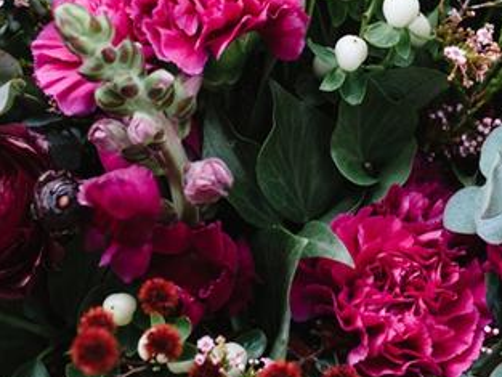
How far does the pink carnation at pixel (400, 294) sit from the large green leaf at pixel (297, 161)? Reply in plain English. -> ~0.064 m
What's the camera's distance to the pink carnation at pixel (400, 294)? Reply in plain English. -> Roughly 0.634 m.
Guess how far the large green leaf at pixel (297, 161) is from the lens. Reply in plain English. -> 0.659 m.
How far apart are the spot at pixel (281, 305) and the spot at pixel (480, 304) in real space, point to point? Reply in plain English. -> Just about 0.071 m.
